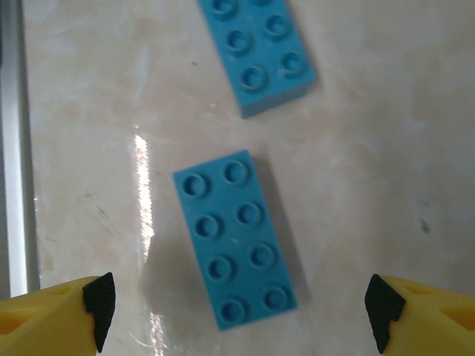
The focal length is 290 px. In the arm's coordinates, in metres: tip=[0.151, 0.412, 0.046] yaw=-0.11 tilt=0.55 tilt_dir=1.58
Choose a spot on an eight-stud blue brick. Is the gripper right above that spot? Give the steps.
Eight-stud blue brick: at (235, 238)
Going straight down, the gripper lands at: (241, 279)
Error right in the picture ≈ -0.003 m
Error up in the picture ≈ 0.016 m
Picture right, in the arm's axes = (cos(yaw), sin(yaw)) = (cos(-0.11), sin(-0.11)) = (0.994, -0.110)
Picture up, in the arm's axes = (-sin(yaw), cos(yaw)) = (0.110, 0.994)
Move = error right * picture right + error up * picture up = -0.003 * (0.994, -0.110) + 0.016 * (0.110, 0.994) = (-0.001, 0.016) m
New position = tip + move = (0.151, 0.412) + (-0.001, 0.016) = (0.150, 0.428) m
Distance to move = sqrt((-0.001)^2 + 0.016^2) = 0.016 m
Lined up (within 0.02 m)? 0.016 < 0.02, so yes
